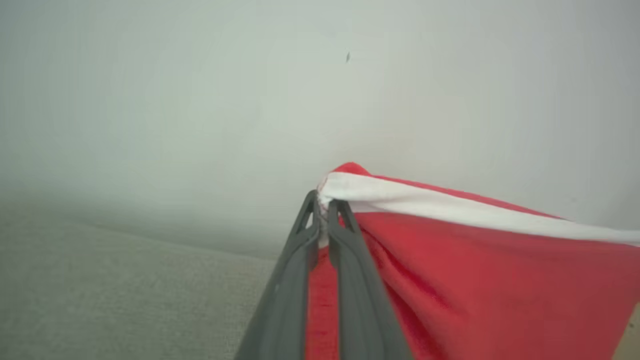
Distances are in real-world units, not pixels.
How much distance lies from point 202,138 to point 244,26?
0.465 feet

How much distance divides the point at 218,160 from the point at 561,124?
0.52 m

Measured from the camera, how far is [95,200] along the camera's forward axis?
34.0 centimetres

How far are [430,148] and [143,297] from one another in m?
0.40

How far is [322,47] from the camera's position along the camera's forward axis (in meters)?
0.27

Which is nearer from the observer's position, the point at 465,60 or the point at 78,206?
the point at 465,60

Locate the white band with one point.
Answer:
(450, 206)

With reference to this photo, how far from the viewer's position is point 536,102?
0.34 metres

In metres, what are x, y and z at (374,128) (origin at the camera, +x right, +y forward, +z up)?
(0.074, 0.335, 0.086)

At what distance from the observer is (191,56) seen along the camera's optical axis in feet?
0.86

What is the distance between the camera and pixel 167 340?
202mm

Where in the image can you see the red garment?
[500, 290]

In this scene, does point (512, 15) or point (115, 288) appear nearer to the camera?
point (115, 288)

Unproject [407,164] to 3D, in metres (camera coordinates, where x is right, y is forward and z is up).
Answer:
(0.133, 0.374, 0.040)

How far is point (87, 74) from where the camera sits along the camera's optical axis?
255 mm

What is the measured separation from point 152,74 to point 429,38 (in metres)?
0.32

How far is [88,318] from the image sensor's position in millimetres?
189

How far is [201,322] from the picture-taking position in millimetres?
226
